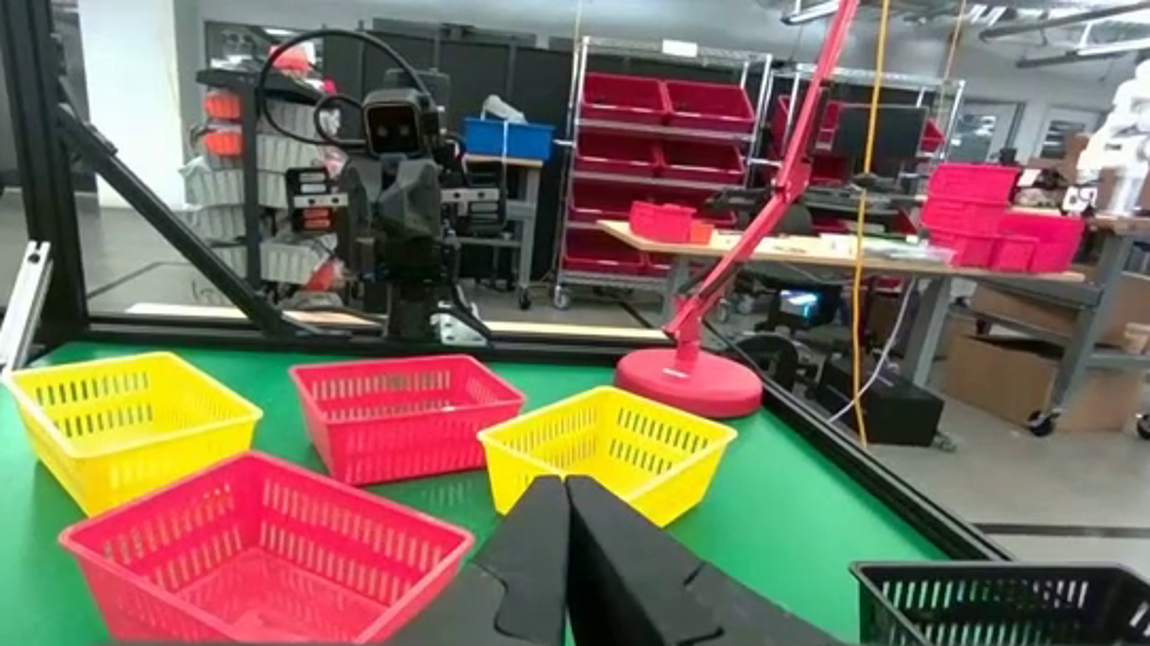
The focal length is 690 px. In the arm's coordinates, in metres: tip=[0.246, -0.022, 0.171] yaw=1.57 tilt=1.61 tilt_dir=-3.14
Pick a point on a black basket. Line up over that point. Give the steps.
Black basket: at (949, 604)
Going straight down, the gripper lands: below the image
Gap right in the image ≈ 0.228 m
Gap up in the image ≈ 0.192 m
Image right, in the arm's axes = (cos(yaw), sin(yaw)) = (cos(1.57), sin(1.57)) = (0.001, 1.000)
Image up, in the arm's axes = (-sin(yaw), cos(yaw)) = (-1.000, 0.001)
Move = gap right * image right + gap up * image up = 0.228 * (0.001, 1.000) + 0.192 * (-1.000, 0.001) = (-0.192, 0.228) m
New position = tip + move = (0.246, -0.022) + (-0.192, 0.228) = (0.054, 0.206) m
Length of the move = sqrt((-0.192)^2 + 0.228^2) = 0.298 m
Lined up before the move (within 0.02 m)? 0.298 >= 0.02, so no
